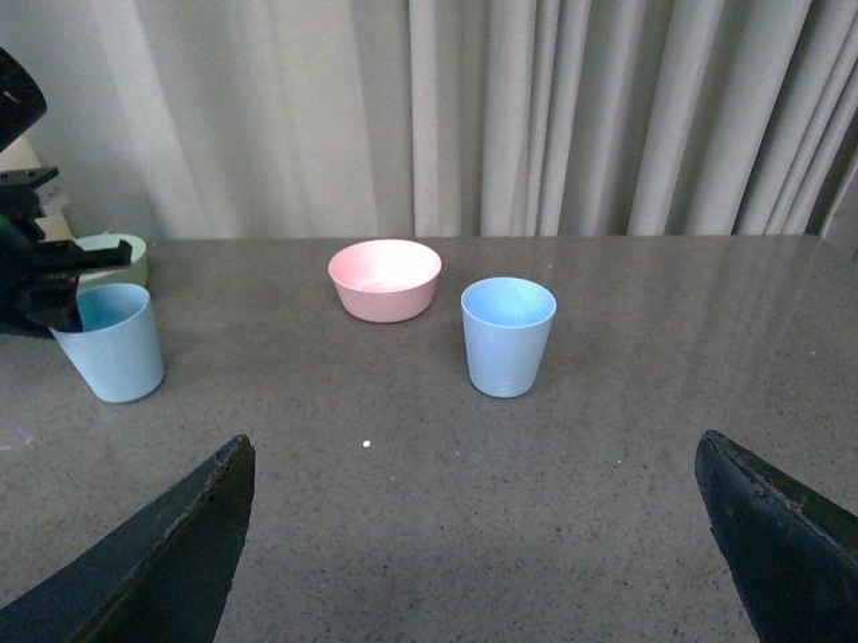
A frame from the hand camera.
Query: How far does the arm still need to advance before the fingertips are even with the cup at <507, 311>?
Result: Roughly 34.3 cm.
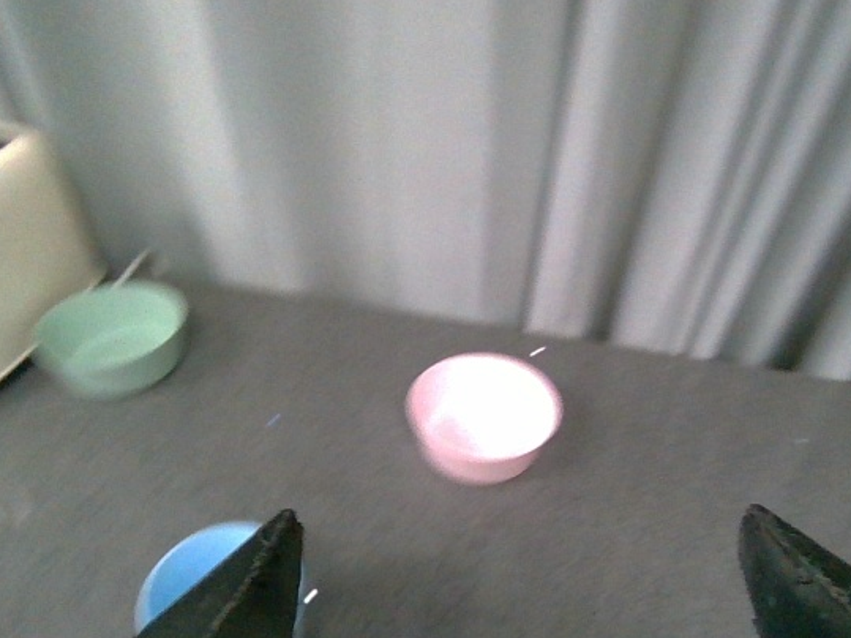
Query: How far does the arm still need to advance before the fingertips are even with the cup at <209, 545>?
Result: Roughly 17.4 cm.
